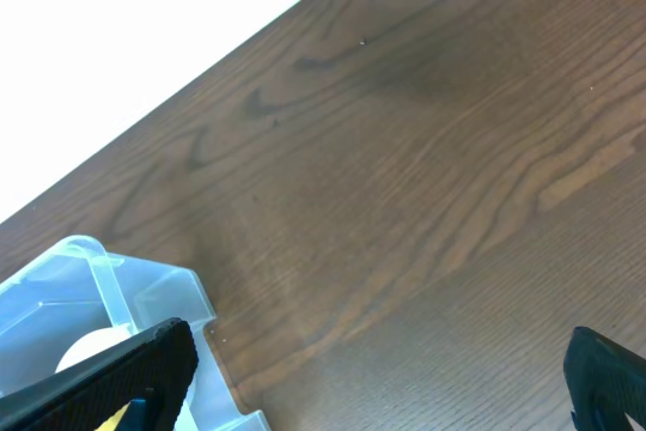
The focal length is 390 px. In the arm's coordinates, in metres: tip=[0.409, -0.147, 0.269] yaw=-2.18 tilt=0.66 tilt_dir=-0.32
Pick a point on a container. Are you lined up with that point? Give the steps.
Container: at (86, 289)
Going straight down, the gripper lands at: (439, 308)
Error right in the picture ≈ -0.322 m
Error up in the picture ≈ 0.017 m
Picture right, in the arm's axes = (cos(yaw), sin(yaw)) = (cos(-2.18), sin(-2.18)) = (-0.572, -0.820)
Picture up, in the arm's axes = (-sin(yaw), cos(yaw)) = (0.820, -0.572)
Move = error right × picture right + error up × picture up = -0.322 × (-0.572, -0.820) + 0.017 × (0.820, -0.572) = (0.198, 0.254) m
Goal = tip + move = (0.409, -0.147) + (0.198, 0.254) = (0.607, 0.107) m
Length of the move = √(0.198² + 0.254²) = 0.322 m
Lined up (within 0.02 m)? 0.322 ≥ 0.02, so no
